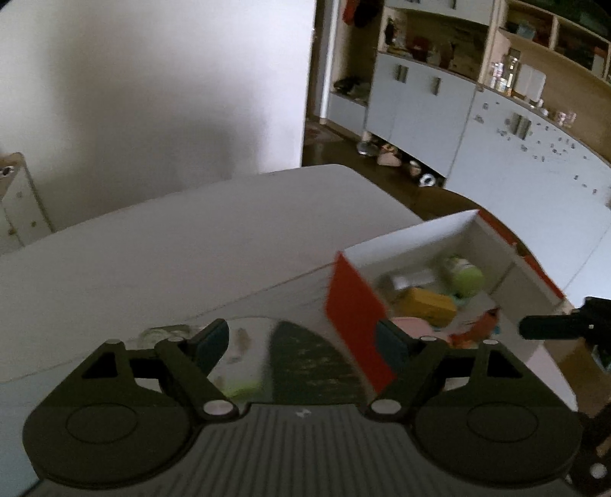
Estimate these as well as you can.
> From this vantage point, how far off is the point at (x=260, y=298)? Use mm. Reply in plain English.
From where the picture was taken, the point at (x=260, y=298) is about 373 millimeters away.
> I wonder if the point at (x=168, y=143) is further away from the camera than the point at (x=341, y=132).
No
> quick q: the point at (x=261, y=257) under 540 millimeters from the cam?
Yes
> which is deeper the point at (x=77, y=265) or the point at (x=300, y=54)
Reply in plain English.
Between the point at (x=77, y=265) and the point at (x=300, y=54), the object deeper in the scene is the point at (x=300, y=54).
